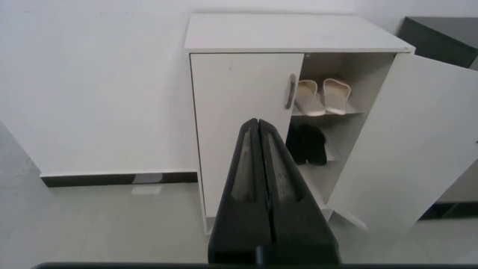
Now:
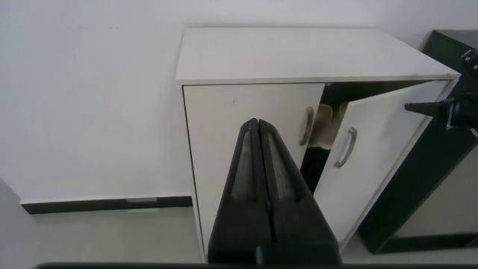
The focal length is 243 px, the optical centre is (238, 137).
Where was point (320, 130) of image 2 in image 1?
[306, 103]
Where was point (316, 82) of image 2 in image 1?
[297, 52]
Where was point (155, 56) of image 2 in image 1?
[165, 39]
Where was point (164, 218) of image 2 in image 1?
[169, 192]
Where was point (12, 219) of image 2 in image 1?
[32, 191]
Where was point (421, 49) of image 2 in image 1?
[395, 34]
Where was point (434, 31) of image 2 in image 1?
[406, 18]
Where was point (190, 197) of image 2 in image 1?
[195, 173]
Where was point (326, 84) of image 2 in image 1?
[305, 54]
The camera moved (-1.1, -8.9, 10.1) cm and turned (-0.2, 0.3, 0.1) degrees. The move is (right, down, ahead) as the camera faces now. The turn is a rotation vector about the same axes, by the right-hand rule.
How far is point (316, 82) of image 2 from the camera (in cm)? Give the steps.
Same point in image 1: (297, 52)
Lens distortion: small
Corrected for the turn = (297, 52) rotated by (0.2, -0.3, -0.1) degrees = (296, 51)
Disparity in y = 51 - 82 = -31 px
Pixels from centre = 51 - 137 = -86 px
Depth = (focal length * move down - pixels from centre * move ahead) / disparity = (243 * (-8.9) - (-86) * 10.1) / (-31) = (-2162.7 - (-868.6)) / (-31) = -1294.1 / (-31) = 41.7 cm
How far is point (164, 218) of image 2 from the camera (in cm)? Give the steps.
Same point in image 1: (169, 192)
Lens distortion: small
Corrected for the turn = (169, 192) rotated by (0.2, -0.3, -0.1) degrees = (168, 191)
Disparity in y = 191 - 218 = -27 px
Pixels from centre = 191 - 137 = 54 px
Depth = (focal length * move down - pixels from centre * move ahead) / disparity = (243 * (-8.9) - 54 * 10.1) / (-27) = (-2162.7 - 545.4) / (-27) = -2708.1 / (-27) = 100.3 cm
